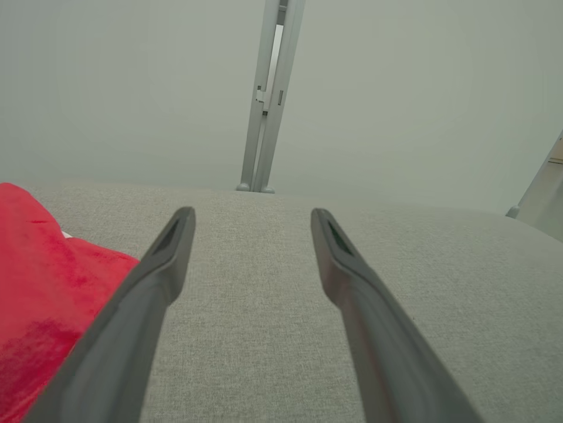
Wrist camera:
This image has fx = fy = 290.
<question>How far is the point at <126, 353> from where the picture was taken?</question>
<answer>roughly 5.6cm</answer>
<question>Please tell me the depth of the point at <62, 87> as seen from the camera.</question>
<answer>roughly 56.9cm</answer>
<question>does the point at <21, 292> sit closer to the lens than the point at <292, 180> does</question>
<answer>yes</answer>
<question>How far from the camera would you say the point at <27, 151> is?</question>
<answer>roughly 61.0cm</answer>
